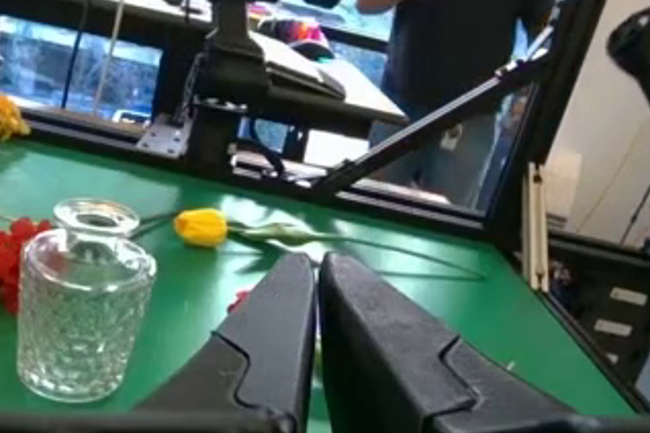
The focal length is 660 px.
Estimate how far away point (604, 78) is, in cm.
316.8
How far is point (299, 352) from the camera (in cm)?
7.0
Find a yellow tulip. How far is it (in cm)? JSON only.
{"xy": [201, 223], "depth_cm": 58.9}
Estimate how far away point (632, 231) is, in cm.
340.0
